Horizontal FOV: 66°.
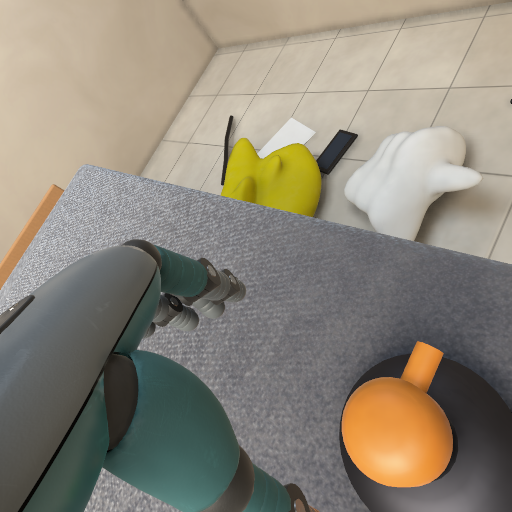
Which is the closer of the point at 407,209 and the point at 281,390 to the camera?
the point at 281,390

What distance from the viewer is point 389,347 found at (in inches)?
12.84

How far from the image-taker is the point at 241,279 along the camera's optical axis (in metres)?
0.45

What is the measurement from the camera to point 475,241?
3.333 feet

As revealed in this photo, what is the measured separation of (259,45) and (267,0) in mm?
277

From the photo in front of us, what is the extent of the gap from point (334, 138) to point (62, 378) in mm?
1472

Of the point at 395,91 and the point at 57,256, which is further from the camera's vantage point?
the point at 395,91

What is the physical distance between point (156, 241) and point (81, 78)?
162.9 cm

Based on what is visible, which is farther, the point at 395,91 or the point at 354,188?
the point at 395,91

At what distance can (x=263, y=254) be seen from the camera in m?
0.45

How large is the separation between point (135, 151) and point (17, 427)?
2.20 metres

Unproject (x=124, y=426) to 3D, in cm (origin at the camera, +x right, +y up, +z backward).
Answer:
(-3.0, -3.9, -8.9)

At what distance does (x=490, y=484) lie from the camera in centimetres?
23.3

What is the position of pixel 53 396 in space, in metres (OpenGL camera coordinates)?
(-0.039, -0.027, -0.076)

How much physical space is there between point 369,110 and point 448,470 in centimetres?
138.5

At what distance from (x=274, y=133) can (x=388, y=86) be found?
48.0cm

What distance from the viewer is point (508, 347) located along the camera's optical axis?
28.0 centimetres

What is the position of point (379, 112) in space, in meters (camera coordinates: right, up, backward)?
(0.438, 0.509, -1.390)

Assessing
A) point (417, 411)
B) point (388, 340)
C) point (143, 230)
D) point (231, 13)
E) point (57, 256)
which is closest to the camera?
point (417, 411)

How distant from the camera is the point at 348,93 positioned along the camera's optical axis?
1520mm

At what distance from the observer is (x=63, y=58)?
5.753 feet

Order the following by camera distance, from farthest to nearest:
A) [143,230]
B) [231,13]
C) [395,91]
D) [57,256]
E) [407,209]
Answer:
[231,13] → [395,91] → [407,209] → [57,256] → [143,230]

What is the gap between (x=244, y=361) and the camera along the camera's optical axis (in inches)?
15.73
